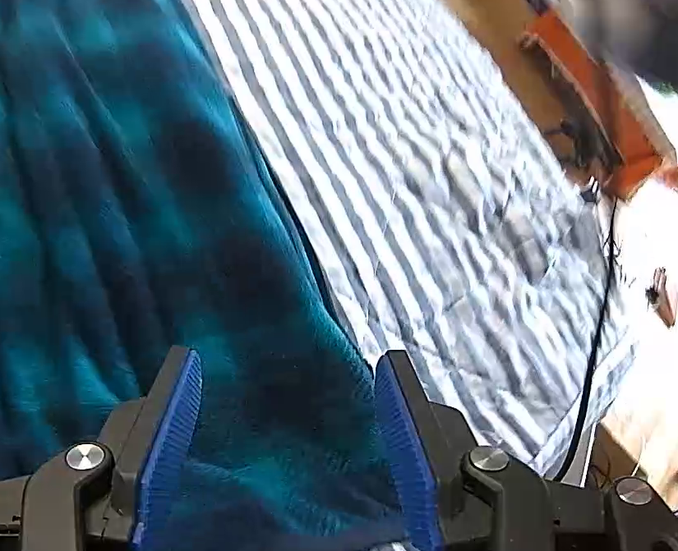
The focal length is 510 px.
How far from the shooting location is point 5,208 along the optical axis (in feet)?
0.573

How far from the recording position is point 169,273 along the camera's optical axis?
20.7 centimetres

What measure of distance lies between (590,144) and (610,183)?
0.171m

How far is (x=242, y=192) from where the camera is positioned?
0.237 m

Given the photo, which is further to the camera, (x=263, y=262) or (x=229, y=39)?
(x=229, y=39)

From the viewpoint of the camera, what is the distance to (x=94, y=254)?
192 millimetres

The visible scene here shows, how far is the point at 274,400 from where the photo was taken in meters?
0.205

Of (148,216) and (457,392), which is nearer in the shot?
(148,216)

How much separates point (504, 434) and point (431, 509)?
275 mm

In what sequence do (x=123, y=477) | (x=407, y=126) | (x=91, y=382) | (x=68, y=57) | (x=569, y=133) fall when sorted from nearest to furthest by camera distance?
(x=123, y=477), (x=91, y=382), (x=68, y=57), (x=407, y=126), (x=569, y=133)

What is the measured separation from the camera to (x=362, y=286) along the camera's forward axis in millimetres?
311

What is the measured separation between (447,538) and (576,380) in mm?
378

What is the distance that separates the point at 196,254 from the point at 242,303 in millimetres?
30

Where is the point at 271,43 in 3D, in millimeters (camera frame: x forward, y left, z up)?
(377, 52, 187)

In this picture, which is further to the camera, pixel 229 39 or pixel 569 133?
pixel 569 133

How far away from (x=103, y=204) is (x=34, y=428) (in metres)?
0.101

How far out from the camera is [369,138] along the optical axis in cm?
38.9

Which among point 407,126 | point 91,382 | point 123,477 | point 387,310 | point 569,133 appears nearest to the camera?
point 123,477

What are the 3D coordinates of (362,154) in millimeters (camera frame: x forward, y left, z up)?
(372, -19, 90)

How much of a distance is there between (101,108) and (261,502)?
196 millimetres

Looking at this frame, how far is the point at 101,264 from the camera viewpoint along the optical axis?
0.192m

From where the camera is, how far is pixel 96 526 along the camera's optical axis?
0.065 meters

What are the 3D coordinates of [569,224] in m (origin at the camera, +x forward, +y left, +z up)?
(0.506, -0.249, 0.050)
